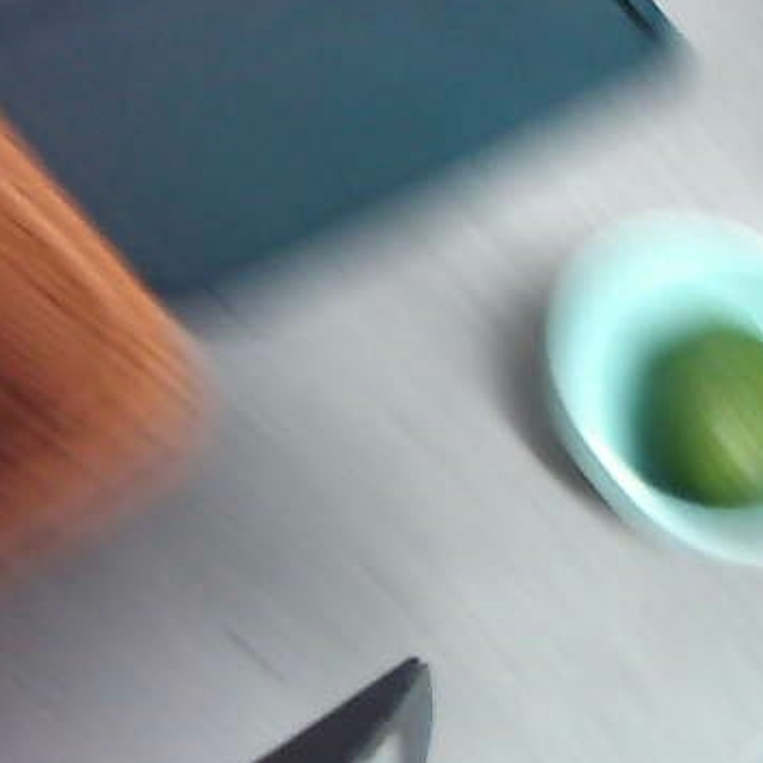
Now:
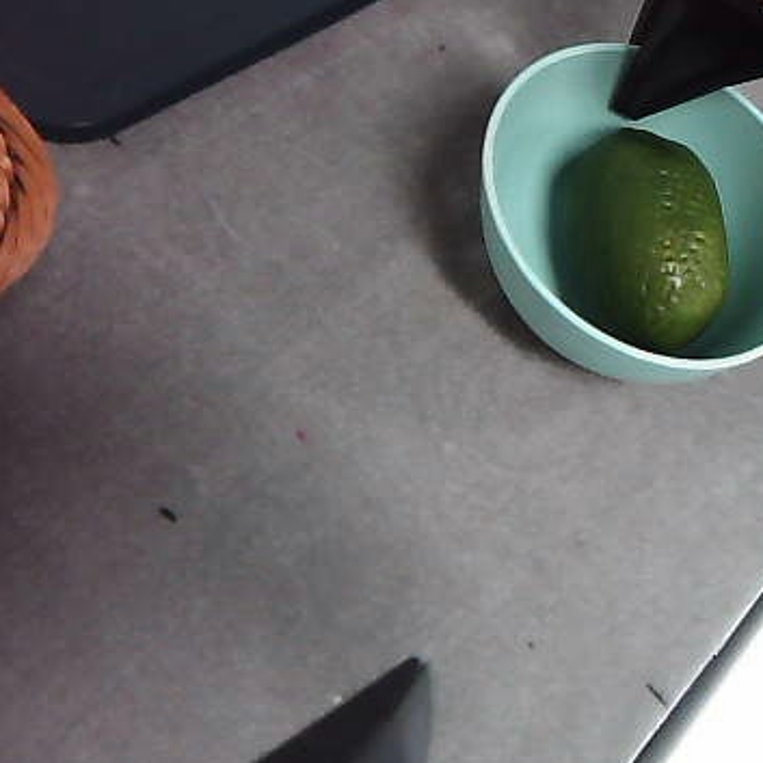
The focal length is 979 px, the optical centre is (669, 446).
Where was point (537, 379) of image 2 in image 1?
[598, 522]
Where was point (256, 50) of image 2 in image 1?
[353, 218]
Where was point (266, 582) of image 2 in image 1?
hidden
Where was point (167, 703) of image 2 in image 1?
out of view
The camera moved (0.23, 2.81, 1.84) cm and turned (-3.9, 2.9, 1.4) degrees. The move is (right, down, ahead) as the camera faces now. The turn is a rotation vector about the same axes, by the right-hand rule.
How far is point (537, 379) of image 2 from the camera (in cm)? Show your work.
Match in image 1: (598, 522)
Lens distortion: small
Corrected for the turn = (598, 522) rotated by (3.9, -2.9, -1.4) degrees = (549, 458)
Parallax in y = 458 − 379 = 79 px
Pixels from centre = 458 − 446 = 12 px
Depth = (focal length × move down − pixels from centre × move ahead) / parallax = (979 × 2.81 − 12 × 1.84) / 79 = (2750.99 − 22.08) / 79 = 2728.91 / 79 = 34.5 cm
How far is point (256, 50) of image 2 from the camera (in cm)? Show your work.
Match in image 1: (353, 218)
Lens distortion: small
Corrected for the turn = (353, 218) rotated by (3.9, -2.9, -1.4) degrees = (284, 150)
Parallax in y = 150 − 50 = 100 px
Pixels from centre = 150 − 446 = -296 px
Depth = (focal length × move down − pixels from centre × move ahead) / parallax = (979 × 2.81 − (-296) × 1.84) / 100 = (2750.99 − (-544.64)) / 100 = 3295.63 / 100 = 33.0 cm
